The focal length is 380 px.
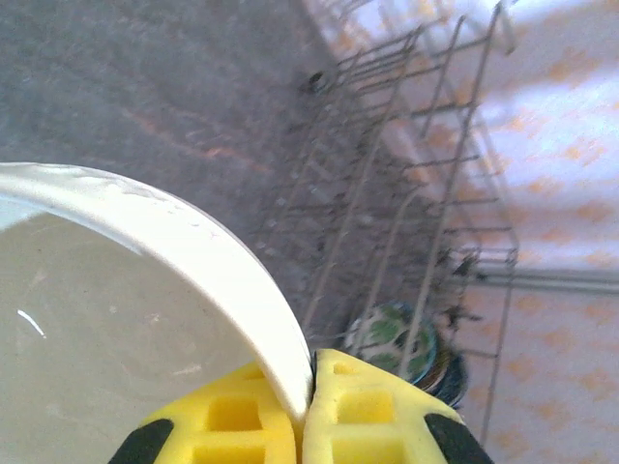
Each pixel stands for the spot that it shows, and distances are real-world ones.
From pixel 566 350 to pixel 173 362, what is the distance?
33.38 inches

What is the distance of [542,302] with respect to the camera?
2.668 feet

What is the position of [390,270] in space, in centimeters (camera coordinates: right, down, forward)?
(15.4, 6.7, 68.5)

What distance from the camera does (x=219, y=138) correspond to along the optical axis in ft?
1.375

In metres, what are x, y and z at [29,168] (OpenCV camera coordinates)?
(-0.049, -0.011, 0.067)

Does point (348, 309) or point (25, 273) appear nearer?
point (25, 273)

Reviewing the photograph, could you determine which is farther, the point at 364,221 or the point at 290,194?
the point at 364,221

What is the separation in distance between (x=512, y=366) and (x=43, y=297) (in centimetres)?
86.9

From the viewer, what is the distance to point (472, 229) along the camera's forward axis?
803mm

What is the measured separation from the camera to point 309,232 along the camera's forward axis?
0.528m

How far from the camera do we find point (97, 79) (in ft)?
1.067

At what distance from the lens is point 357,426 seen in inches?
2.38

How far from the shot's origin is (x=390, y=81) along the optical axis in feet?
1.917

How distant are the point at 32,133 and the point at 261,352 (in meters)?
0.318

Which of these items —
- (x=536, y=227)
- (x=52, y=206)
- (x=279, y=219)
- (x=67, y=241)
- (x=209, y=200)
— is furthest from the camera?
(x=536, y=227)

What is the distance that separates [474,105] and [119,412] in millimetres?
594

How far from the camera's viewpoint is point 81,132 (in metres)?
0.316
